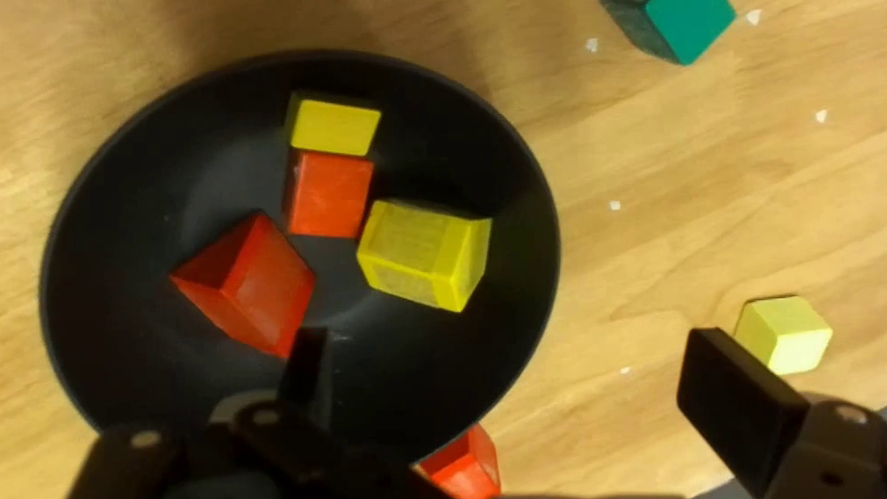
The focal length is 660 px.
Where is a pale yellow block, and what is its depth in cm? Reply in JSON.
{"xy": [786, 334], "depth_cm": 34.7}
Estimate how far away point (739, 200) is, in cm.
32.6
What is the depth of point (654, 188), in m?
0.31
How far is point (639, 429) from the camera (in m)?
0.40
